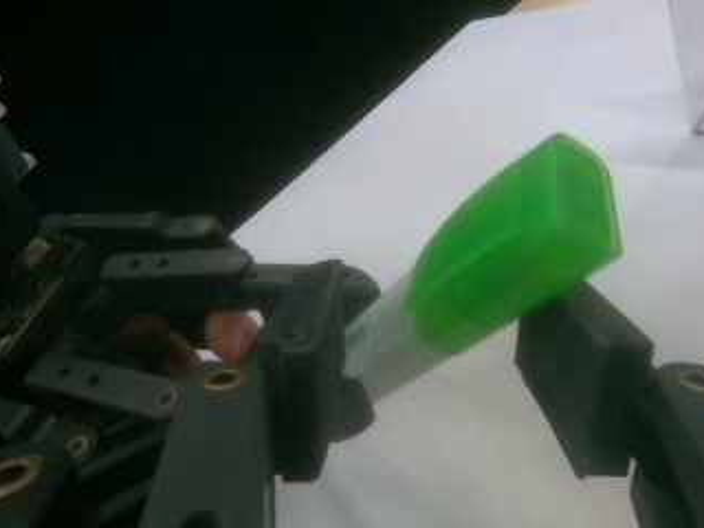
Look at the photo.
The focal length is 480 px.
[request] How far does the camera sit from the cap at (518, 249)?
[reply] 6.7 centimetres
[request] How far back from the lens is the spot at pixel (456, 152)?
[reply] 36.9 centimetres
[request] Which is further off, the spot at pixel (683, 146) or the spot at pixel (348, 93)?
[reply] the spot at pixel (348, 93)
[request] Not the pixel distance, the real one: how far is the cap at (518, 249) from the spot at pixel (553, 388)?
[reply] 2.7 centimetres
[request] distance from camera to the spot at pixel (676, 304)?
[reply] 18.7 centimetres
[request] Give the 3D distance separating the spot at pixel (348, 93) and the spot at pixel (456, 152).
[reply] 80.4 centimetres
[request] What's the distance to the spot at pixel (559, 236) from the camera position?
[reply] 6.3 centimetres
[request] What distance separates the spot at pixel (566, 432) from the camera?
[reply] 7.5 centimetres
